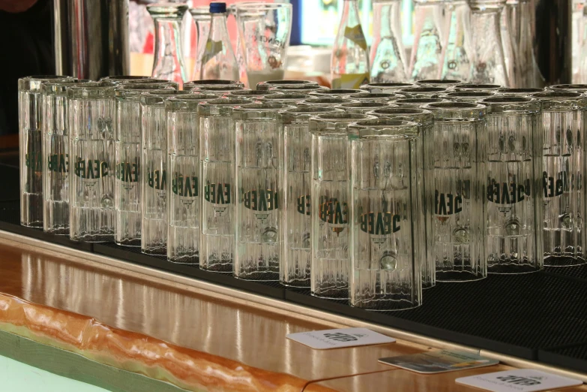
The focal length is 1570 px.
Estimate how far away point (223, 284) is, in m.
1.53
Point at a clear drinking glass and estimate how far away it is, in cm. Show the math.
Pixel: (386, 215)
Opposite edges: (386, 119), (386, 309)
Size in pixels = 309 − 119 = 190 px
Actual size ≈ 17.0 cm
Distance = focal length × actual size ÷ size in pixels = 1570 × 17.0 ÷ 190 = 140.5 cm
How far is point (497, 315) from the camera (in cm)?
140.0
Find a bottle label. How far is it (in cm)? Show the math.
Pixel: (350, 81)
Opposite edges: (332, 84), (368, 78)
Size in pixels = √((368 − 332)² + (84 − 78)²) = 36 px
Actual size ≈ 4.9 cm
Distance = focal length × actual size ÷ size in pixels = 1570 × 4.9 ÷ 36 = 213.7 cm
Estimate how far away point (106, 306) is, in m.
1.50
